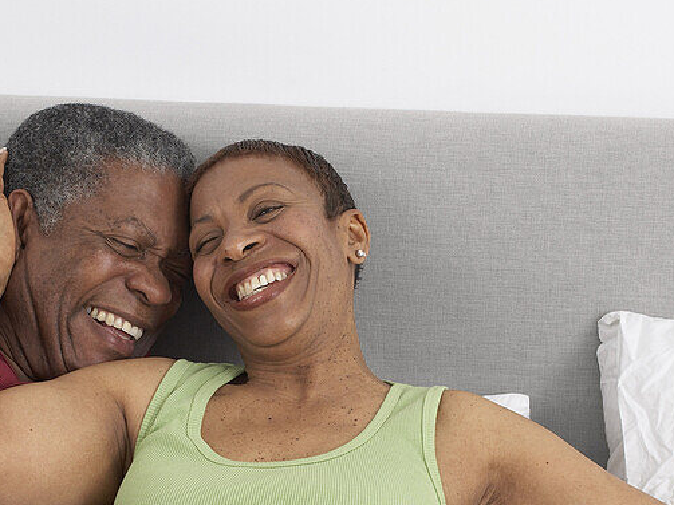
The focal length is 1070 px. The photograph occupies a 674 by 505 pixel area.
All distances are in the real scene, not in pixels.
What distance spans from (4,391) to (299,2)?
0.84 meters

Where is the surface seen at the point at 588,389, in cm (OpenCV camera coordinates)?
(39, 21, 168)

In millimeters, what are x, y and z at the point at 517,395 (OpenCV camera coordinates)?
(272, 218, 1626)

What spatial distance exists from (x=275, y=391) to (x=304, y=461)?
17 cm

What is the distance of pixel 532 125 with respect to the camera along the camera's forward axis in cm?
169

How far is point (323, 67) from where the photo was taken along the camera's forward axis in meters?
1.82

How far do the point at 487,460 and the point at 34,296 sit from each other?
0.66 m

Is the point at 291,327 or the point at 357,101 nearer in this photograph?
the point at 291,327

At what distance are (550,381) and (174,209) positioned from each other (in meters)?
0.64

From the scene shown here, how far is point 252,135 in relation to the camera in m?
1.69

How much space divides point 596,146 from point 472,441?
1.82 feet

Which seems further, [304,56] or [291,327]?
[304,56]

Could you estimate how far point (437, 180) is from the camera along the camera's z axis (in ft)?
5.47

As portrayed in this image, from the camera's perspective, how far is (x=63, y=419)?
1.31 m

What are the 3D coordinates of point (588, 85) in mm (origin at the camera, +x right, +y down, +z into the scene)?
(409, -272, 1810)

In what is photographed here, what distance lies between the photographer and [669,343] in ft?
5.21

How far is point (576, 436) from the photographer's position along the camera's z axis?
5.56 ft

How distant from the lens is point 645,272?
166cm

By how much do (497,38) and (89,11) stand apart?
0.69m

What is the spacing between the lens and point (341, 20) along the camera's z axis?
1.81 meters
